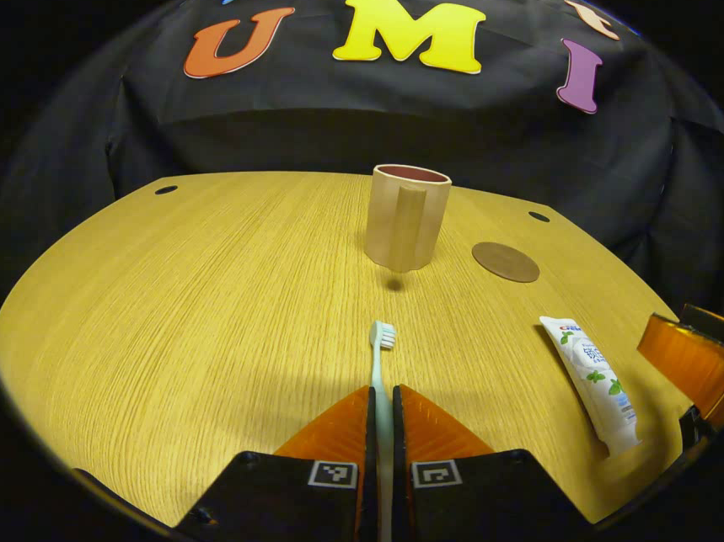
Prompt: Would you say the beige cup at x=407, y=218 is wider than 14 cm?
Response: no

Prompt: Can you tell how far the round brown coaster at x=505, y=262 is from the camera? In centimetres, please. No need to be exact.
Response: 30 cm from the camera.

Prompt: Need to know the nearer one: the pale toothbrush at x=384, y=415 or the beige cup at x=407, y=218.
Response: The pale toothbrush.

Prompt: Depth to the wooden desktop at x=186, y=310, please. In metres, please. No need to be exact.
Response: Looks like 0.17 m.

